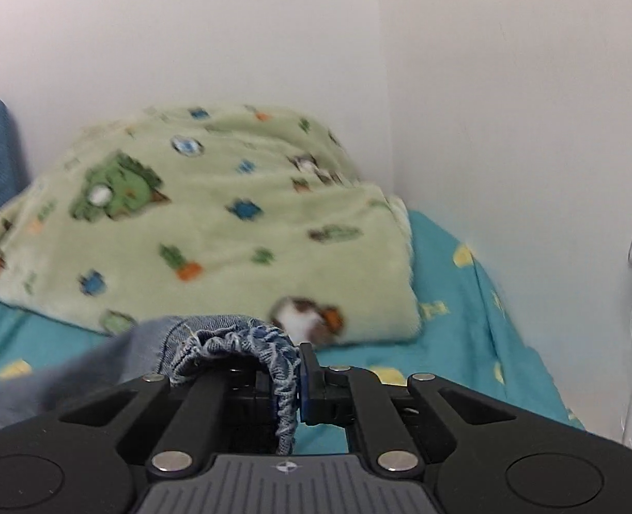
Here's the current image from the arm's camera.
pixel (182,203) depth value (cm) ... 60.8
distant one of pixel (577,217), pixel (465,256) ... pixel (465,256)
deeper of pixel (370,387) and pixel (91,302) ... pixel (91,302)
